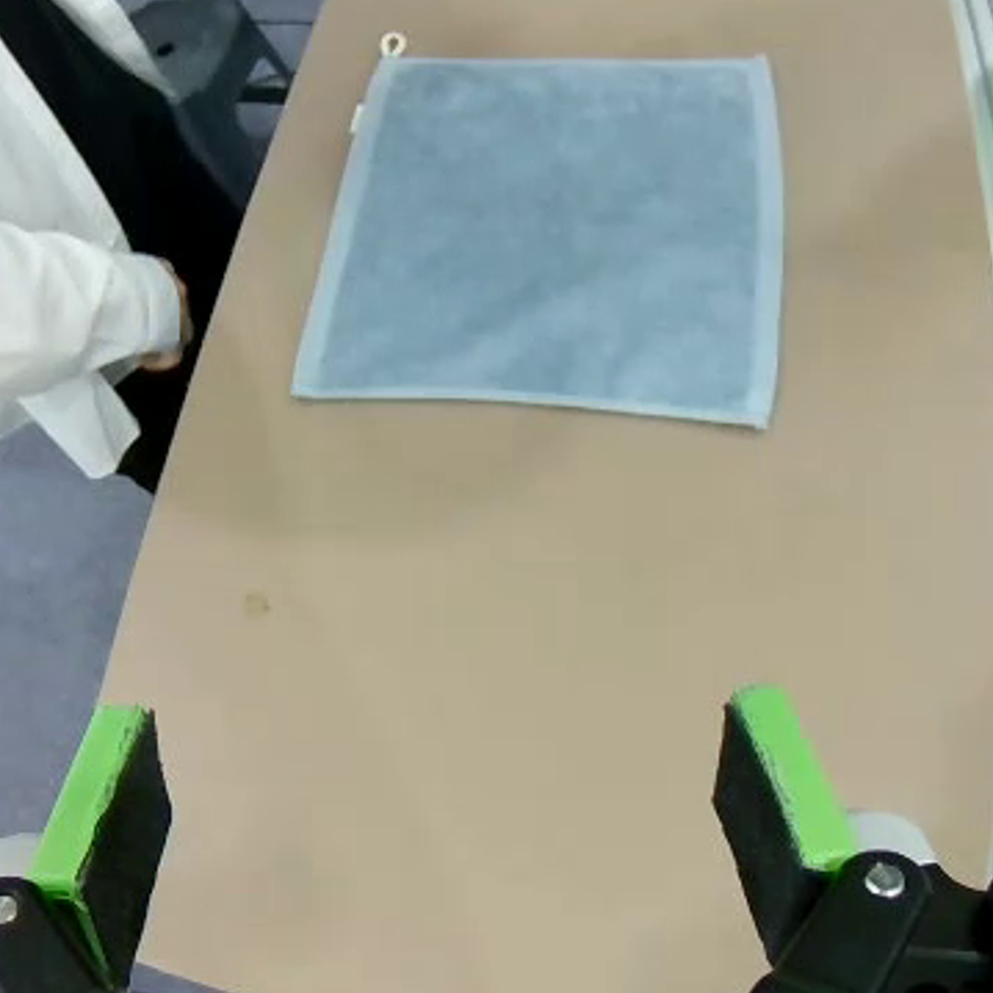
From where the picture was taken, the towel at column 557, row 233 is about 29 in away.
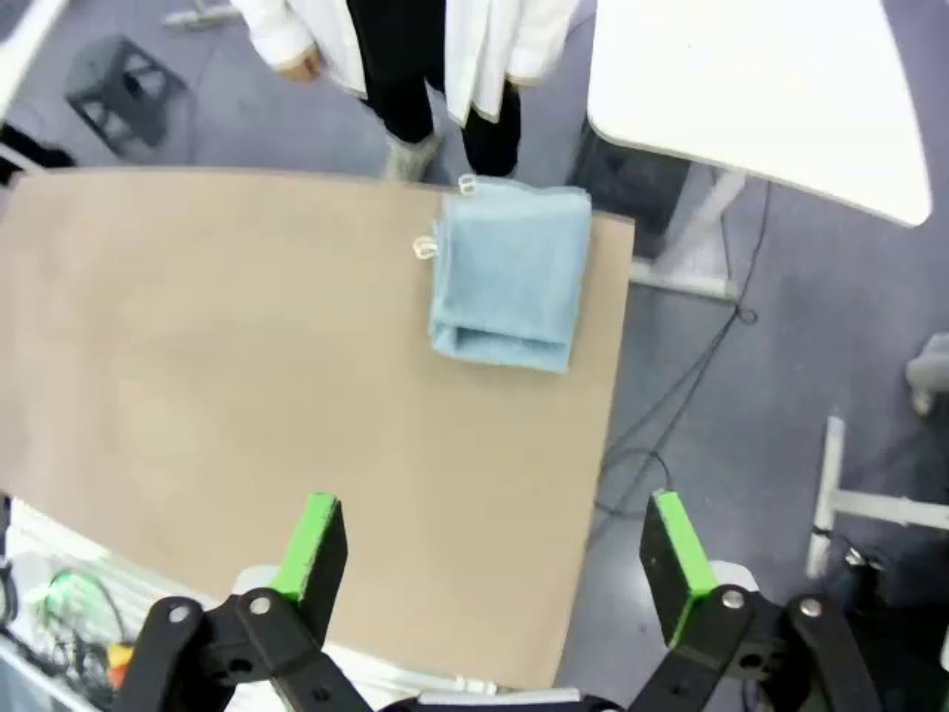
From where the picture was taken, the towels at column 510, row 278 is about 25 in away.
